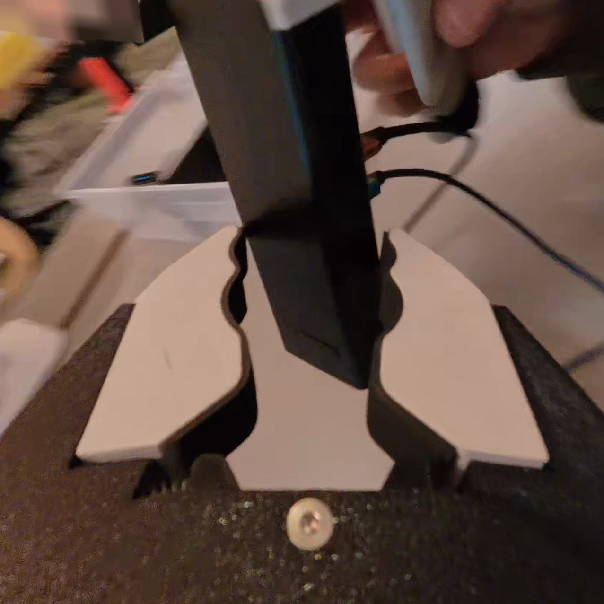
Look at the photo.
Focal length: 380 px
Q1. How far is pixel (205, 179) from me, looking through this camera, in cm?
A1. 39.7cm.

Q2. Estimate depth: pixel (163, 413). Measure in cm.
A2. 7.0cm.

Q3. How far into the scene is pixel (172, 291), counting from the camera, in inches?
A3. 3.8in.

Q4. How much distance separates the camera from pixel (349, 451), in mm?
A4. 243mm.

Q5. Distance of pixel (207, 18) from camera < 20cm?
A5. Yes.

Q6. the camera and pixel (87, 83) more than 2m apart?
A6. Yes.

